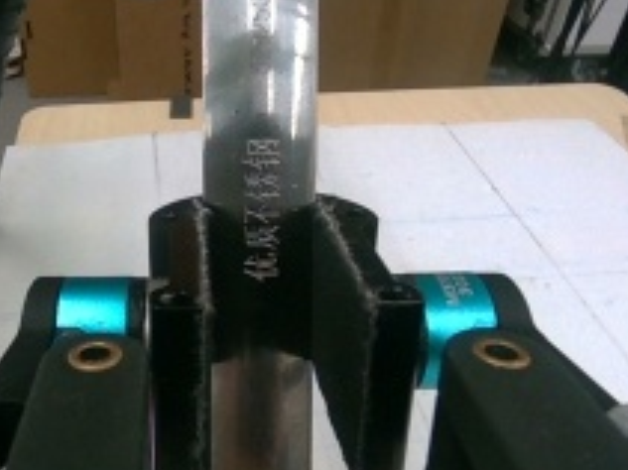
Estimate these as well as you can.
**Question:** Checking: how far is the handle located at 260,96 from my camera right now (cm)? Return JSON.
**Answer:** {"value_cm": 10.0}

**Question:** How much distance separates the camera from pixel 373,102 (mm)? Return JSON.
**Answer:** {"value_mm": 646}

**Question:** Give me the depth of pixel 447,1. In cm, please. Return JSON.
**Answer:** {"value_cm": 193.9}

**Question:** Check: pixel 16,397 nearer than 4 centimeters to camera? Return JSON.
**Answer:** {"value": false}

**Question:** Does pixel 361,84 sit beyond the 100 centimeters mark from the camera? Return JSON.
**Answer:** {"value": true}

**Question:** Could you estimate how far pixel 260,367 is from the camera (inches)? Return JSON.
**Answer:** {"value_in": 4.2}

